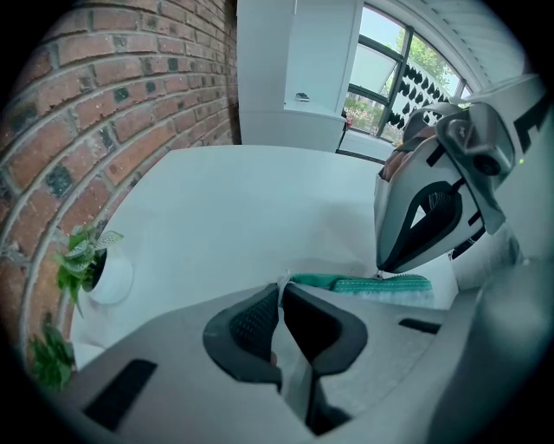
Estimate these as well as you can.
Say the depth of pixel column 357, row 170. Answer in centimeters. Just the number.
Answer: 24.5
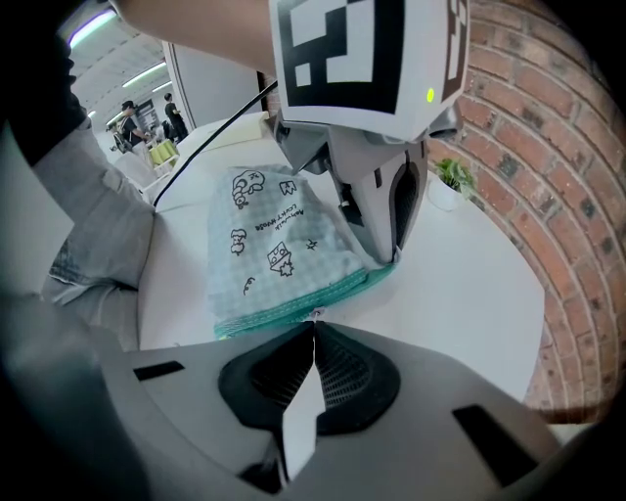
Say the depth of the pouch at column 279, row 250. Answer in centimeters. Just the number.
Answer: 12.9
